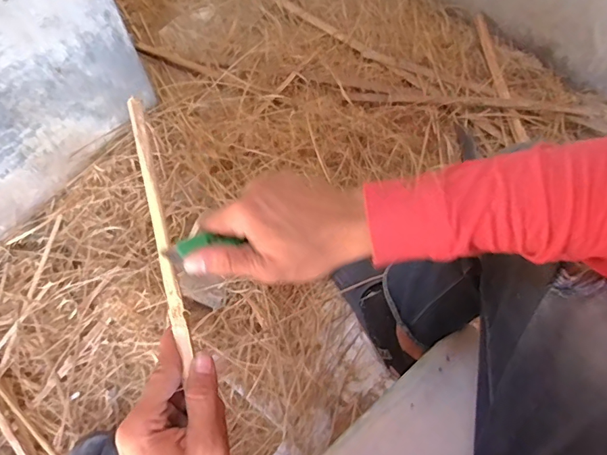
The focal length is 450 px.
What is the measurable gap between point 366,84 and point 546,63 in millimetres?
461

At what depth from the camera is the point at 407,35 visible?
1161mm

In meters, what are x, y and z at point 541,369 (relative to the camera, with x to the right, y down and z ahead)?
(0.224, 0.134, 0.421)

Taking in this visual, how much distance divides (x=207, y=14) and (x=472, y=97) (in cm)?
75.2

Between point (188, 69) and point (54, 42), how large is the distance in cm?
42.0

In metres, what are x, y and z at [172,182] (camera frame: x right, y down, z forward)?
(-0.283, -0.097, 0.969)

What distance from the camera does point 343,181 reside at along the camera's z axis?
0.975m

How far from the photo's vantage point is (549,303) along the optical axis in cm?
39.6

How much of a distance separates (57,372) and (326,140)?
706 millimetres

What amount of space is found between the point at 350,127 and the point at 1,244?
761 millimetres

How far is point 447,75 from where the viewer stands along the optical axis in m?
1.087

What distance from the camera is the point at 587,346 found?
0.399 metres

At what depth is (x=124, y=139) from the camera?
0.993 m

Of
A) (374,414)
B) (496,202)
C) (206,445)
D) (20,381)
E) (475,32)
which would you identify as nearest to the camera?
(206,445)

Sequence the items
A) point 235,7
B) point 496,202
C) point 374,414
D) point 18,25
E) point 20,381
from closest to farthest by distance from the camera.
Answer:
1. point 496,202
2. point 374,414
3. point 18,25
4. point 20,381
5. point 235,7

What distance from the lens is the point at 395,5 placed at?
3.970ft

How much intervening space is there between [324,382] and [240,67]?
769 millimetres

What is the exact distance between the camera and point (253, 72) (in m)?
1.106

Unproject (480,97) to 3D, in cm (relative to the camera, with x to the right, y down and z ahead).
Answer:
(41.3, -30.4, 104.5)

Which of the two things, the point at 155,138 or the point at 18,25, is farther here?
the point at 155,138

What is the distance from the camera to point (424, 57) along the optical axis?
111.6cm

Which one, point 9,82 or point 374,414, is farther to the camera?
point 9,82
